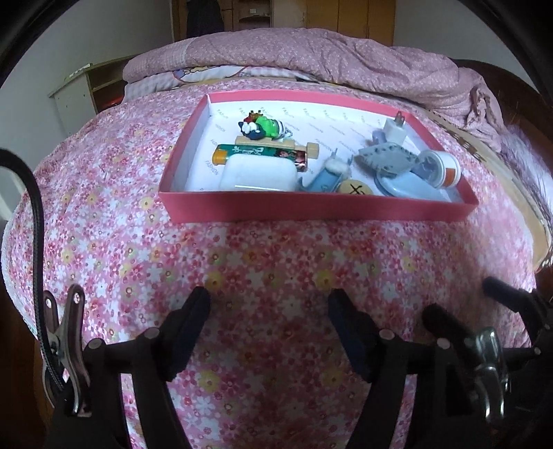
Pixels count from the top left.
depth from camera for pixel (160,307)
About 4.4 inches.
Is the separation between the shallow red box at (310,211) and the camera under 3 inches?
No.
Point to the white case, then give the depth in inches.
(261,172), 5.6 inches
